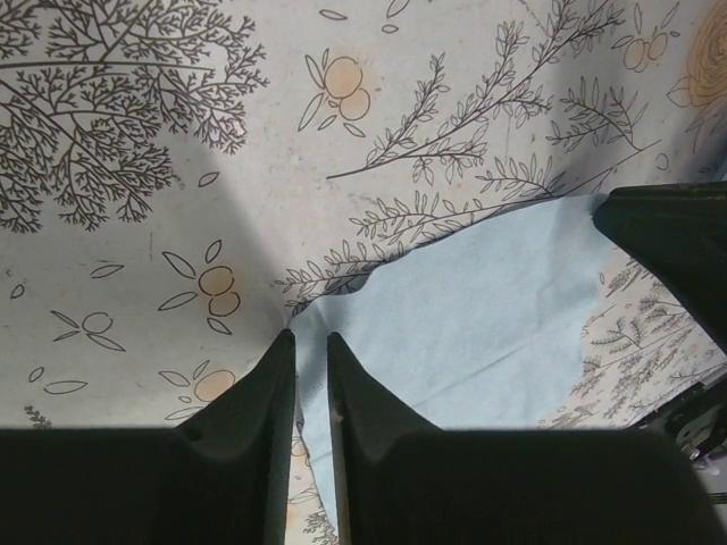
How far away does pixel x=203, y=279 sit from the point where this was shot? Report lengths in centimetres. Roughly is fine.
About 13 cm.

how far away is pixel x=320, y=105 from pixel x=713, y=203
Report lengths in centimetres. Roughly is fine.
About 12 cm.

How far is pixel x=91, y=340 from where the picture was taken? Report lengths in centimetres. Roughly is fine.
Roughly 12 cm.

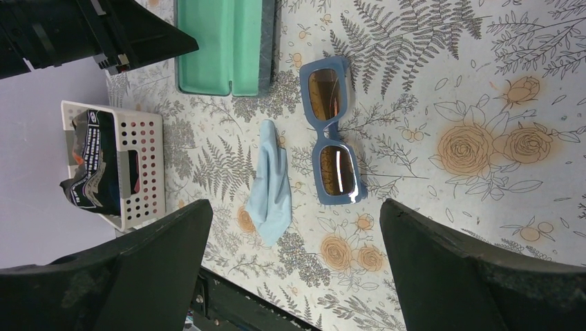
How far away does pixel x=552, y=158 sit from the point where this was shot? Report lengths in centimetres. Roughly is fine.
About 21 cm.

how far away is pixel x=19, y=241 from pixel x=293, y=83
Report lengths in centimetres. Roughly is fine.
About 68 cm.

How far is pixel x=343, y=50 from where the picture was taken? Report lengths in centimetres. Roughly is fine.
Roughly 30 cm.

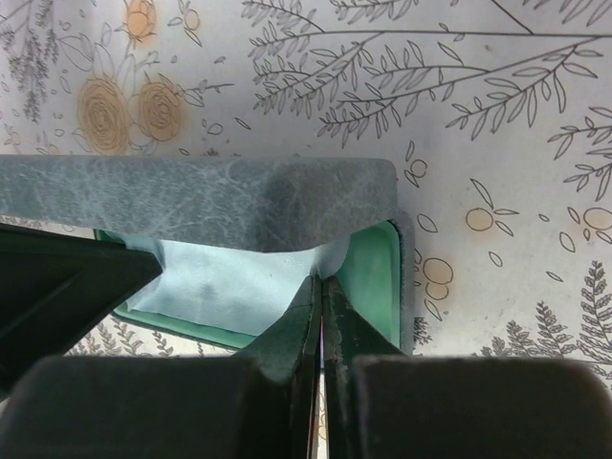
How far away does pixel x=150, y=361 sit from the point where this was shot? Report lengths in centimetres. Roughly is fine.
About 3 cm.

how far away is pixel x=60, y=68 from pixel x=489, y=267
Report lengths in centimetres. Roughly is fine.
About 23 cm.

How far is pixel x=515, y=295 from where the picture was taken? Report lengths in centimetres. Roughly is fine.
Roughly 14 cm.

